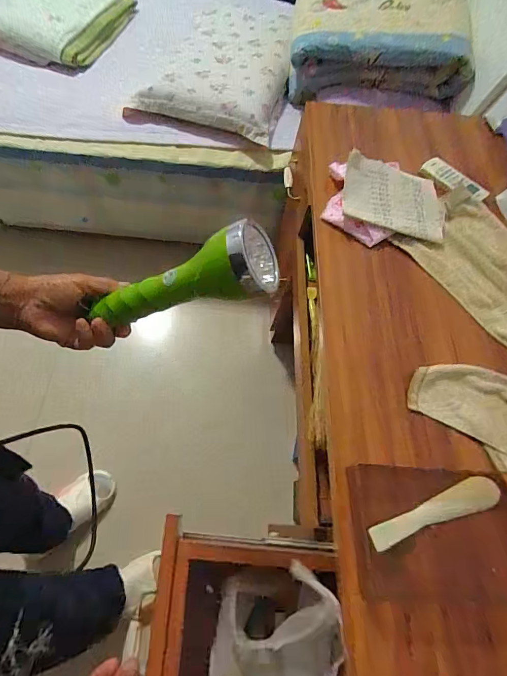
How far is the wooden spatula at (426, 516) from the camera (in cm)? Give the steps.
Edge pixels: (369, 538), (498, 486)
Real size ≈ 17.0 cm
Size in the image = √((498 - 369)² + (538 - 486)²) = 139 px
Focal length ≈ 380 px
Depth = focal length × real size / size in the image = 380 × 17.0 / 139 = 46.5 cm
